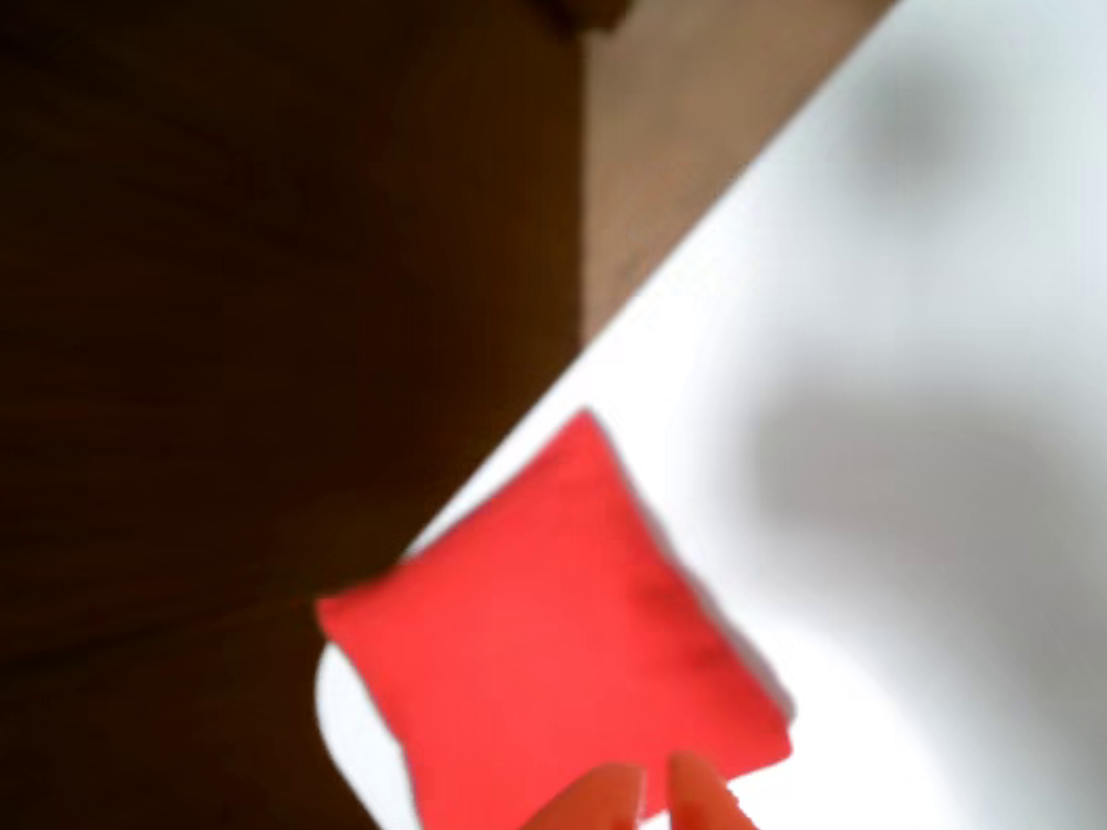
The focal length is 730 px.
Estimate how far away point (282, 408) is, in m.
0.43
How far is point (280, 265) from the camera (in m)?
0.43
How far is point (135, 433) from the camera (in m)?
0.35
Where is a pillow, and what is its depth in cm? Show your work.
Position in the image: (538, 648)
Opposite edges: (407, 760), (685, 583)
Size in pixels = sqrt((685 - 407)^2 + (760 - 583)^2) = 330 px
Real size ≈ 8.2 cm
Depth = focal length * real size / size in pixels = 730 * 8.2 / 330 = 18.1 cm
